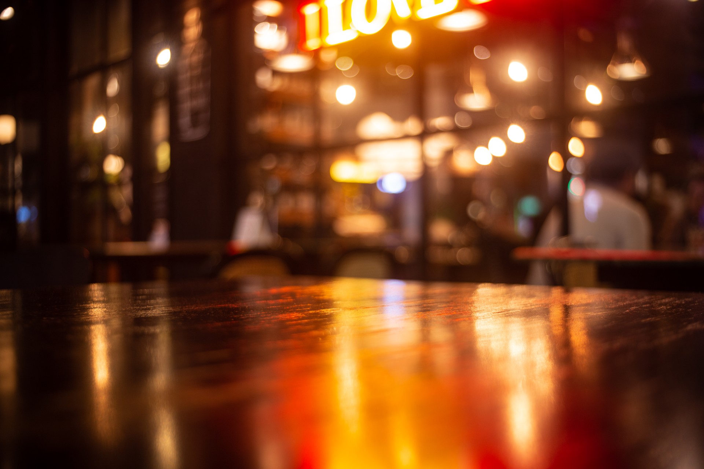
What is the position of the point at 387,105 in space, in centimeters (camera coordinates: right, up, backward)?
(68, 248, -1111)

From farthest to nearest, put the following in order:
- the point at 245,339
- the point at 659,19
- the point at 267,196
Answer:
the point at 267,196, the point at 659,19, the point at 245,339

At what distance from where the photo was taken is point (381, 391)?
0.35 m

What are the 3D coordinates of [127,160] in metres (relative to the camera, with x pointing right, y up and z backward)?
(-2.79, 0.92, -7.18)

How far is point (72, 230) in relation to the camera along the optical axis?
7.73 metres

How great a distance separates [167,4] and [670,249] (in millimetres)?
5684

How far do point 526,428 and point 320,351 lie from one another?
22 cm

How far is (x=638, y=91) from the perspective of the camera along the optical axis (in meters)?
6.22

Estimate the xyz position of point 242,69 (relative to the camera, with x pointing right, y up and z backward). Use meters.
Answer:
(-1.20, 1.80, -6.32)

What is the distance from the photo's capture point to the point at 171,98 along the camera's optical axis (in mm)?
6480

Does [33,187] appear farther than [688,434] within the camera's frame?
Yes

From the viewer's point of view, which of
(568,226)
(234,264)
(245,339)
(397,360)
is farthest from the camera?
(568,226)

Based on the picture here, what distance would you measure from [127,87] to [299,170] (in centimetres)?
233

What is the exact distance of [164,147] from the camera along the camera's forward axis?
6.82 meters

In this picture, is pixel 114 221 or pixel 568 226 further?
pixel 114 221

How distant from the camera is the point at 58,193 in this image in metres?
7.47

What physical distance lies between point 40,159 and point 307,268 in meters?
4.14

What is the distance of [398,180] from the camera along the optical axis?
10.9m

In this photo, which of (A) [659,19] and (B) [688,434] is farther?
(A) [659,19]

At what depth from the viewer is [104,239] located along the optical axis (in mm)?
7598

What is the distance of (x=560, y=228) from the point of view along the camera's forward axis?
394 cm

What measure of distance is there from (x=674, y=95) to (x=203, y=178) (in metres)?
4.67

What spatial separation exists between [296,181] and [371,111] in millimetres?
4486
